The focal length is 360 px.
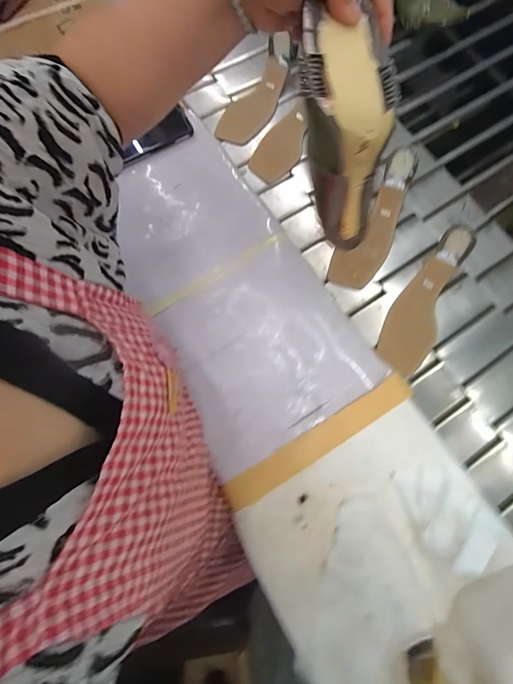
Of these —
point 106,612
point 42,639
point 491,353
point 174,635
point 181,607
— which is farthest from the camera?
point 174,635

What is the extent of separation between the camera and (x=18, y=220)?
0.245m

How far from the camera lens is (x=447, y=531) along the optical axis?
1.238ft

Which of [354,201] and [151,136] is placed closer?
[354,201]

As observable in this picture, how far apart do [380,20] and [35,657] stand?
19.07 inches

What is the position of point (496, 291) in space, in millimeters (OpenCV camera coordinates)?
(374, -80, 493)

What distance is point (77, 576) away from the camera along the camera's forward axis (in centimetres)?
25.0

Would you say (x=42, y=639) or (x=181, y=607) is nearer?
(x=42, y=639)

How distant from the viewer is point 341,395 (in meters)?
0.444

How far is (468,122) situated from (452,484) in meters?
0.873

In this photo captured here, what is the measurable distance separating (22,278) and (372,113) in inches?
11.57

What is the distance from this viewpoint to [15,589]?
0.742ft

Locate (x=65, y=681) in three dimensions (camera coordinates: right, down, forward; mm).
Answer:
(-102, 187, 249)

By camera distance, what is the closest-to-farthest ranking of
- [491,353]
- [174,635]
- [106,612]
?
[106,612]
[491,353]
[174,635]

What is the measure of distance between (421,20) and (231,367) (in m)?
0.722

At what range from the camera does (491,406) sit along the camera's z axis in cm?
46.9

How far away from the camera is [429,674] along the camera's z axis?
0.268 m

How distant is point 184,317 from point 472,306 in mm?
423

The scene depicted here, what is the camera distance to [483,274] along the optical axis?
500 mm

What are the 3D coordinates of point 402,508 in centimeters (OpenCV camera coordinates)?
(17.0, 18.3, 40.4)

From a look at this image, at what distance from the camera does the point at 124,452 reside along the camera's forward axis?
0.893 ft

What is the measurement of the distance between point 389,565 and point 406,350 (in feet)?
0.829

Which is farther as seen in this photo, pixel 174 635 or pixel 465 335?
pixel 174 635
